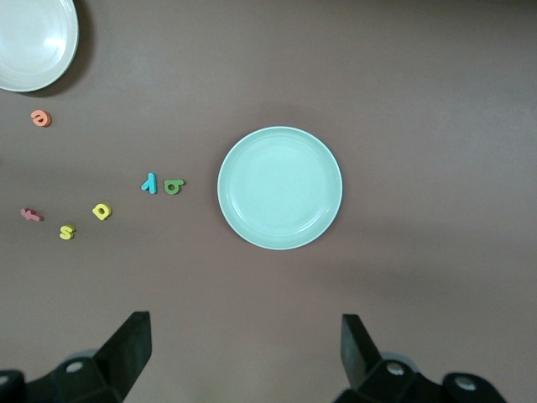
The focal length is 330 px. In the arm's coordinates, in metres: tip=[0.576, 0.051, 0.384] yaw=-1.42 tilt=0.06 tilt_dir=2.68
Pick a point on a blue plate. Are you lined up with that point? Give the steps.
Blue plate: at (280, 185)
Going straight down, the gripper lands at: (270, 199)
Error right in the picture ~ 0.018 m
Error up in the picture ~ 0.025 m
Picture right, in the arm's axes = (cos(yaw), sin(yaw)) = (cos(-1.42), sin(-1.42)) = (0.150, -0.989)
Picture up, in the arm's axes = (-sin(yaw), cos(yaw)) = (0.989, 0.150)
Move = error right * picture right + error up * picture up = 0.018 * (0.150, -0.989) + 0.025 * (0.989, 0.150) = (0.027, -0.014) m
Target = tip + move = (0.576, 0.051) + (0.027, -0.014) = (0.603, 0.037) m
Length of the move = sqrt(0.027**2 + (-0.014)**2) = 0.030 m
Lined up (within 0.02 m)? 0.030 >= 0.02, so no
